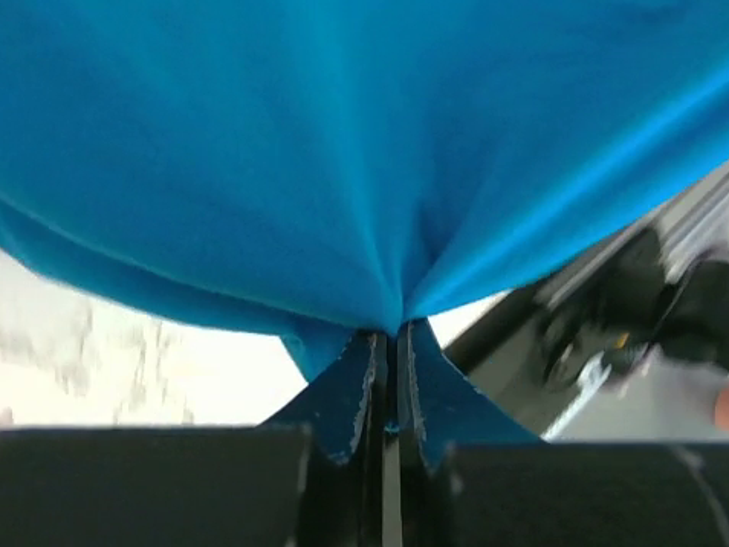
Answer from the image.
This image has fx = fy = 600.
Can you tell how far the spot at 592,301 is from the camera?
Answer: About 0.546 m.
Tell me the distance from the viewpoint to the spot at 153,341.
Answer: About 0.332 m.
How far is the spot at 26,80 to the spot at 87,304?
Answer: About 0.114 m.
Tell me the distance from the viewpoint to the spot at 587,252.
Answer: About 0.550 m.
Please tell me the depth of the spot at 26,80 as seen from the camera.
Answer: About 0.243 m.
Which sits further from the lens, the spot at 87,304 or the spot at 624,364?
Answer: The spot at 624,364.
Taking depth into account, what's the distance between the spot at 153,341 and the spot at 592,301?
Answer: About 0.389 m.
